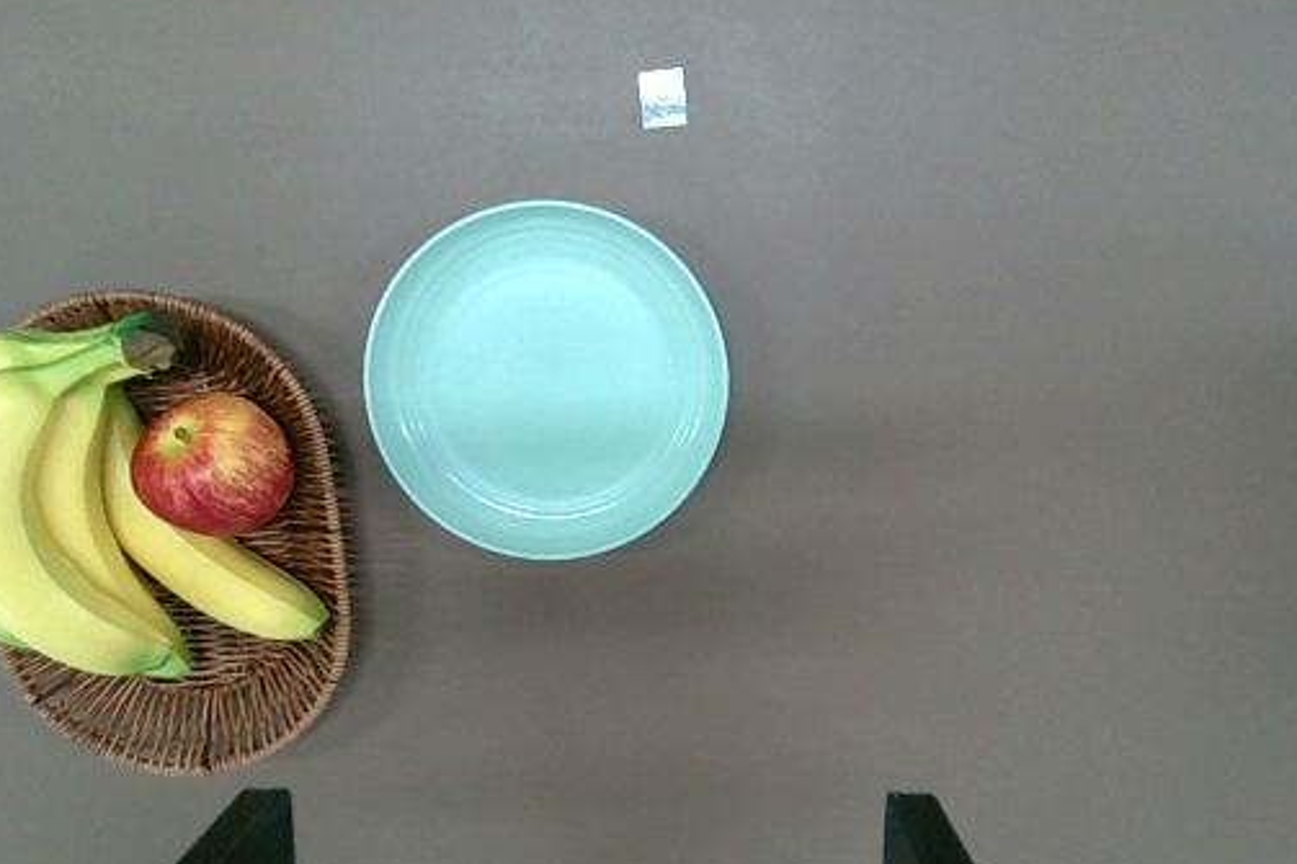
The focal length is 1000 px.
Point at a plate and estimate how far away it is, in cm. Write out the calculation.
Position in the image: (403, 362)
Edge pixels: (364, 381), (731, 381)
Size in pixels = 731 - 364 = 367 px
Physical size ~ 20.0 cm
Depth = focal length * physical size / size in pixels = 1000 * 20.0 / 367 = 54.5 cm
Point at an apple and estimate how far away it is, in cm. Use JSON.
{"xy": [212, 462], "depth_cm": 50.0}
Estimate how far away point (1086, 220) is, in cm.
55.3
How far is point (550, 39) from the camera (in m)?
0.533
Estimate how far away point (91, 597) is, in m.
0.506
